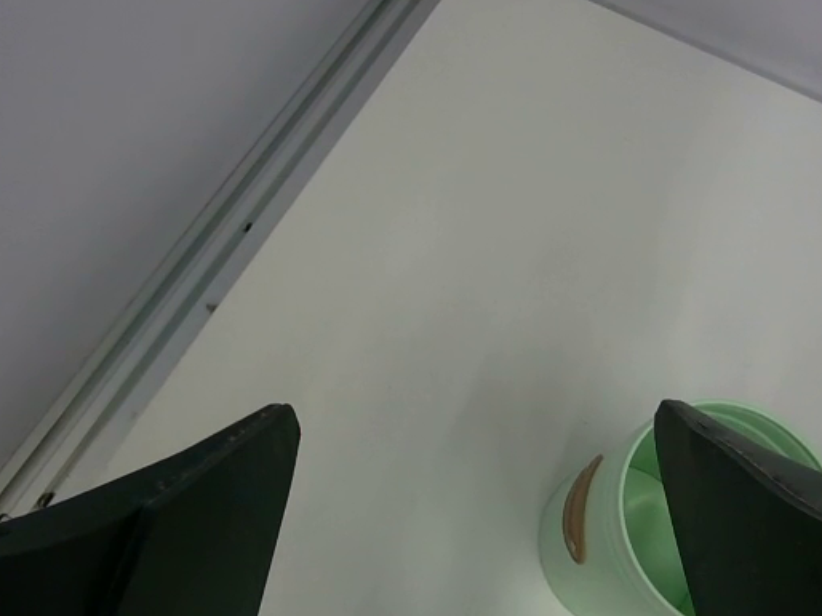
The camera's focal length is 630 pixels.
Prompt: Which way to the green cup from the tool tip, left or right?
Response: Right

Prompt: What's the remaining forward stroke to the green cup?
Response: 2.6cm

